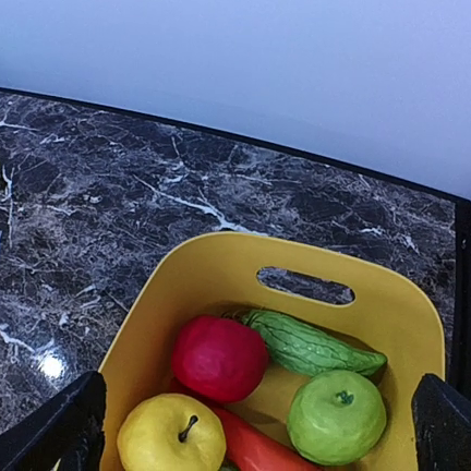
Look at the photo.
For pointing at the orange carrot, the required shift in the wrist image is down.
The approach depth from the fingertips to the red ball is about 12.0 centimeters.
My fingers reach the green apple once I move 5.3 centimeters right, 14.1 centimeters down and 8.3 centimeters forward.
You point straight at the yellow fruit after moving 5.7 centimeters left and 13.4 centimeters down.
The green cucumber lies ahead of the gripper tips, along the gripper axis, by 15.7 centimeters.
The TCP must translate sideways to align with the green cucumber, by 3.9 centimeters right.
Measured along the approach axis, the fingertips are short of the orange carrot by 8.1 centimeters.
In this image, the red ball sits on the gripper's left.
